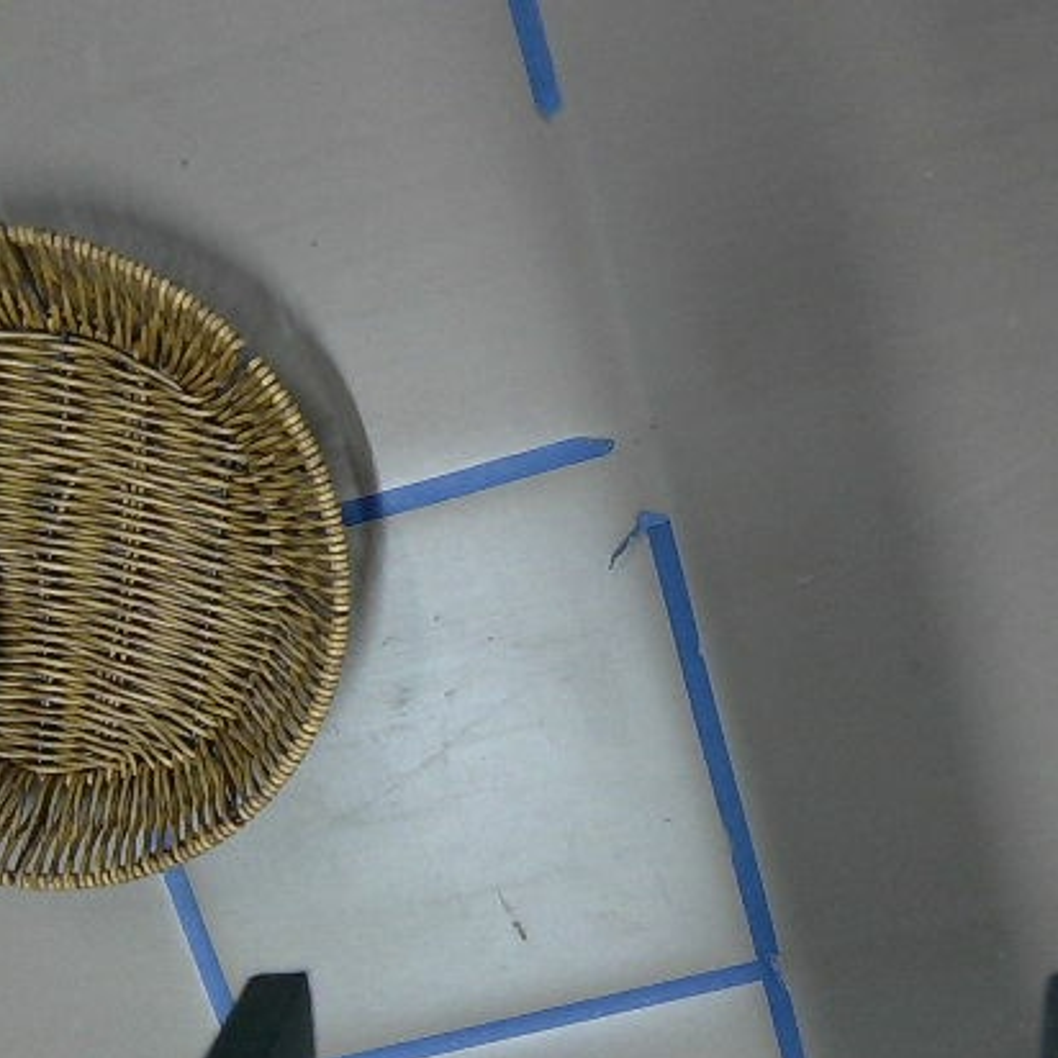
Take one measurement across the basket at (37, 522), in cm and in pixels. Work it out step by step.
Actual span ≈ 24.9 cm
Edge pixels: (37, 232), (37, 887)
Span in the image = 887 - 232 = 655 px
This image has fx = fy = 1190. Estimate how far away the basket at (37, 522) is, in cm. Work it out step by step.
Depth = focal length × actual span / span in the image = 1190 × 24.9 / 655 = 45.2 cm
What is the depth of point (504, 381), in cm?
45.3
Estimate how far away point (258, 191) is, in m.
0.439
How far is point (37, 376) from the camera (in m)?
0.446
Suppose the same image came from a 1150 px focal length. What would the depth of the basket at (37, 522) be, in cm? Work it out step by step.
Depth = focal length × actual span / span in the image = 1150 × 24.9 / 655 = 43.7 cm
